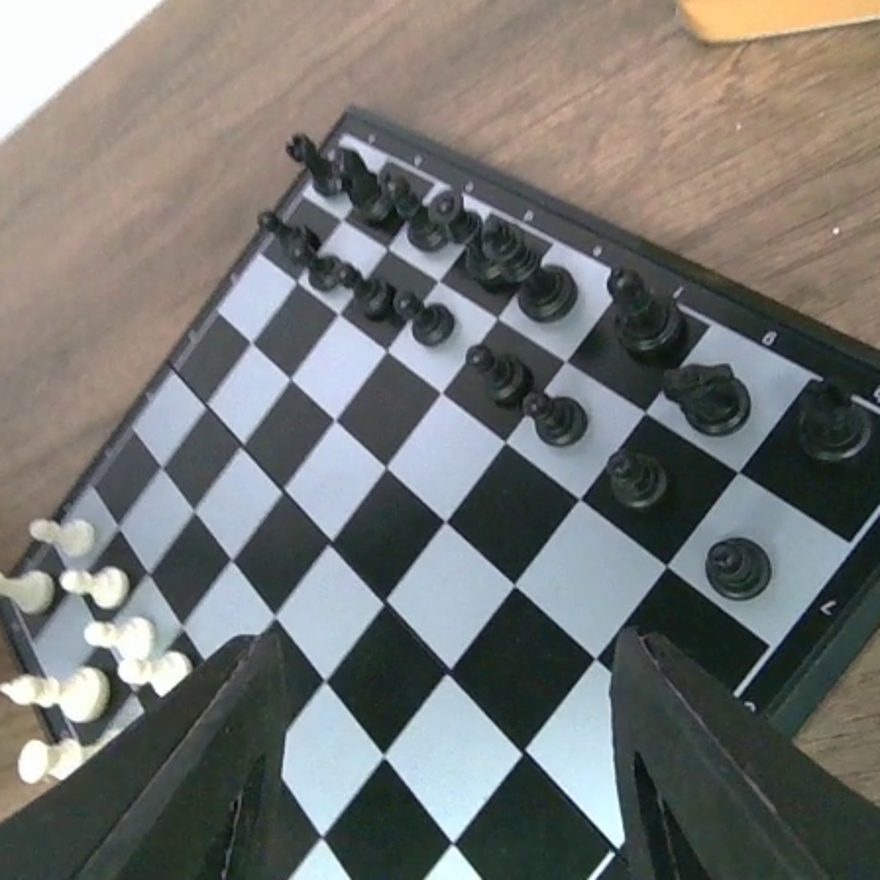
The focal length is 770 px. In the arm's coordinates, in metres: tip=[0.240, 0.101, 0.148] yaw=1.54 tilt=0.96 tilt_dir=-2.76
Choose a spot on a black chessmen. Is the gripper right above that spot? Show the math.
Black chessmen: pixel (715, 403)
Spot straight below the gripper: (704, 717)
Offset right in the image ~ 0.020 m
Offset up in the image ~ 0.075 m
Image right, in the arm's axes = (cos(yaw), sin(yaw)) = (cos(1.54), sin(1.54)) = (0.031, 1.000)
Image up, in the arm's axes = (-sin(yaw), cos(yaw)) = (-1.000, 0.031)
Move = offset right * image right + offset up * image up = 0.020 * (0.031, 1.000) + 0.075 * (-1.000, 0.031) = (-0.074, 0.022) m
New position = tip + move = (0.240, 0.101) + (-0.074, 0.022) = (0.166, 0.123) m
Distance to move = sqrt((-0.074)**2 + 0.022**2) = 0.077 m
Lined up (within 0.02 m)? 0.077 >= 0.02, so no
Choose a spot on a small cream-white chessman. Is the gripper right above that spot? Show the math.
Small cream-white chessman: pixel (30, 590)
Spot straight below the gripper: (704, 717)
Offset right in the image ~ -0.266 m
Offset up in the image ~ 0.052 m
Image right, in the arm's axes = (cos(yaw), sin(yaw)) = (cos(1.54), sin(1.54)) = (0.031, 1.000)
Image up, in the arm's axes = (-sin(yaw), cos(yaw)) = (-1.000, 0.031)
Move = offset right * image right + offset up * image up = -0.266 * (0.031, 1.000) + 0.052 * (-1.000, 0.031) = (-0.060, -0.264) m
New position = tip + move = (0.240, 0.101) + (-0.060, -0.264) = (0.180, -0.163) m
Distance to move = sqrt((-0.060)**2 + (-0.264)**2) = 0.271 m
Lined up (within 0.02 m)? 0.271 >= 0.02, so no
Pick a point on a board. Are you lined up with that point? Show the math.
Board: pixel (317, 478)
Spot straight below the gripper: (704, 717)
Offset right in the image ~ -0.122 m
Offset up in the image ~ 0.081 m
Image right, in the arm's axes = (cos(yaw), sin(yaw)) = (cos(1.54), sin(1.54)) = (0.031, 1.000)
Image up, in the arm's axes = (-sin(yaw), cos(yaw)) = (-1.000, 0.031)
Move = offset right * image right + offset up * image up = -0.122 * (0.031, 1.000) + 0.081 * (-1.000, 0.031) = (-0.085, -0.119) m
New position = tip + move = (0.240, 0.101) + (-0.085, -0.119) = (0.155, -0.018) m
Distance to move = sqrt((-0.085)**2 + (-0.119)**2) = 0.146 m
Lined up (within 0.02 m)? 0.146 >= 0.02, so no
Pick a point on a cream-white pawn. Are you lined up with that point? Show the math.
Cream-white pawn: pixel (81, 694)
Spot straight below the gripper: (704, 717)
Offset right in the image ~ -0.220 m
Offset up in the image ~ 0.009 m
Image right, in the arm's axes = (cos(yaw), sin(yaw)) = (cos(1.54), sin(1.54)) = (0.031, 1.000)
Image up, in the arm's axes = (-sin(yaw), cos(yaw)) = (-1.000, 0.031)
Move = offset right * image right + offset up * image up = -0.220 * (0.031, 1.000) + 0.009 * (-1.000, 0.031) = (-0.016, -0.220) m
New position = tip + move = (0.240, 0.101) + (-0.016, -0.220) = (0.224, -0.119) m
Distance to move = sqrt((-0.016)**2 + (-0.220)**2) = 0.221 m
Lined up (within 0.02 m)? 0.221 >= 0.02, so no
